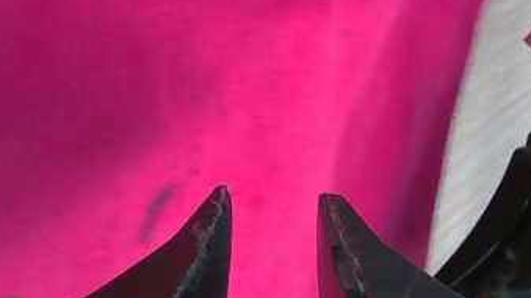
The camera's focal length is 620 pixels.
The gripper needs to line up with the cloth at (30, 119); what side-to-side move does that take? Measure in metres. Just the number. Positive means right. -0.053
